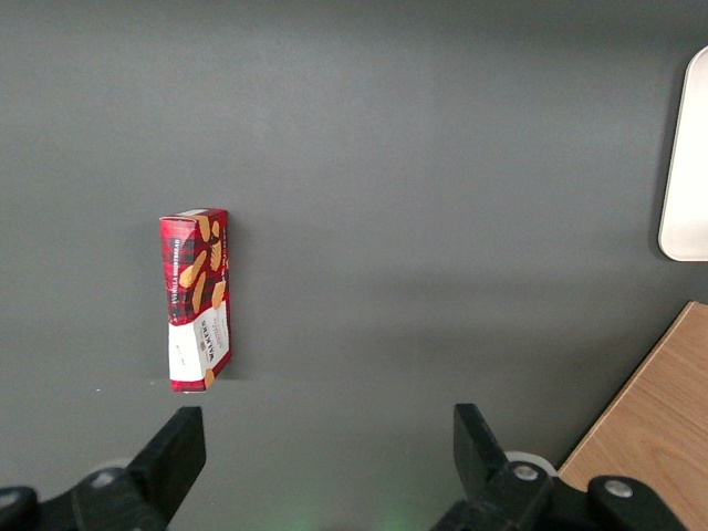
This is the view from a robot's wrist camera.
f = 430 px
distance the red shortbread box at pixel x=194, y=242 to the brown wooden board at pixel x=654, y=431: 57.8 cm.
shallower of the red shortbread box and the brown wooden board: The red shortbread box.
